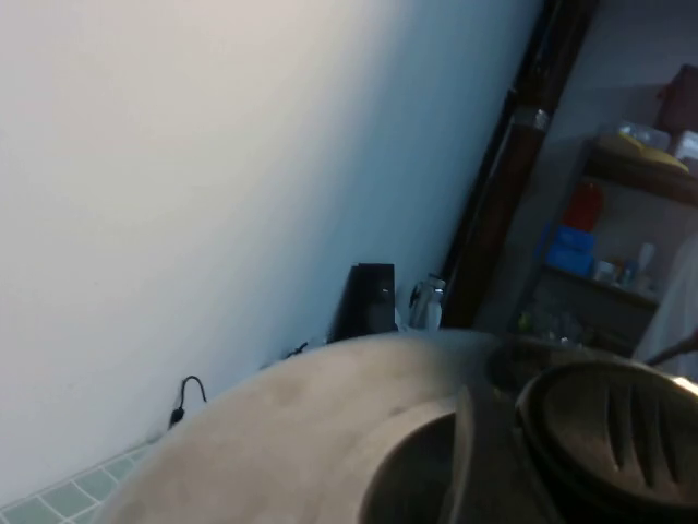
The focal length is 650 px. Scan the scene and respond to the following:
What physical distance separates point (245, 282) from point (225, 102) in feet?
1.043

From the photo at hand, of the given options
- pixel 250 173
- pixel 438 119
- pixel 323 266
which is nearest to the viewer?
pixel 250 173

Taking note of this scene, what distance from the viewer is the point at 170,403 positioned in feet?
3.085

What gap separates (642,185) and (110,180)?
9.546ft

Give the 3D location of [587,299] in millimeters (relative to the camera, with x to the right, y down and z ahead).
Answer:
(1140, 168, 3161)

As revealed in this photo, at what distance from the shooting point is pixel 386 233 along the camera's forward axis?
1628 millimetres

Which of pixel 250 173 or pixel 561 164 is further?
pixel 561 164

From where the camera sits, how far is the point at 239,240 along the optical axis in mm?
951

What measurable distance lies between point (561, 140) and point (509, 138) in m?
0.305

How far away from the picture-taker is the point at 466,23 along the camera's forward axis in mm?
1588

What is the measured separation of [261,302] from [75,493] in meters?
0.420

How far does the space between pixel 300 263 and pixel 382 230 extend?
0.432 meters

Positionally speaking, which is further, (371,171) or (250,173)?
(371,171)

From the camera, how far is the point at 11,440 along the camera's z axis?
2.176 feet

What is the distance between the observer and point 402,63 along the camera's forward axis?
1299 millimetres

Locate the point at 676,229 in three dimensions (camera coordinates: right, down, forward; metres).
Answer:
(1.512, -0.162, 3.055)

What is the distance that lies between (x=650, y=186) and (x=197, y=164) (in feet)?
9.112

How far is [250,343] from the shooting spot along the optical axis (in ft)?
3.672

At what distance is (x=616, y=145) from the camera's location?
9.520ft

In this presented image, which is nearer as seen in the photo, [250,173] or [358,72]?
[250,173]

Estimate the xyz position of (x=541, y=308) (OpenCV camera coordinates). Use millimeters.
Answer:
(938, 215, 3218)

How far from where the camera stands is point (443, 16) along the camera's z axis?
4.653 ft

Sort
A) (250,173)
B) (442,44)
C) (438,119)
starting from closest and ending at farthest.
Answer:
1. (250,173)
2. (442,44)
3. (438,119)
